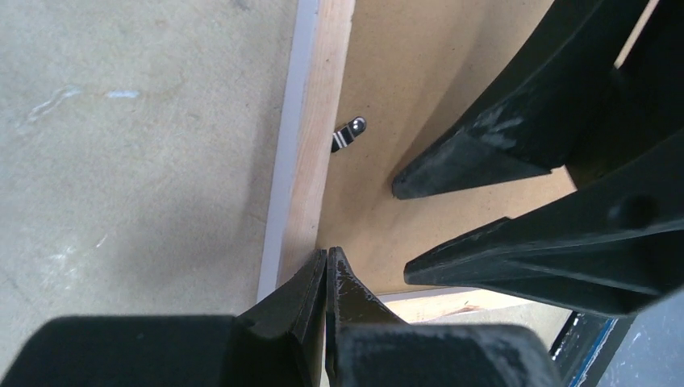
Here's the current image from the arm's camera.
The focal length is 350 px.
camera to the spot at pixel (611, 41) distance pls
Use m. 0.104 m
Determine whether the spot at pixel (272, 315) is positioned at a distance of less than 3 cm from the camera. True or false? False
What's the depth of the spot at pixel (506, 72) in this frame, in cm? 12.3 cm
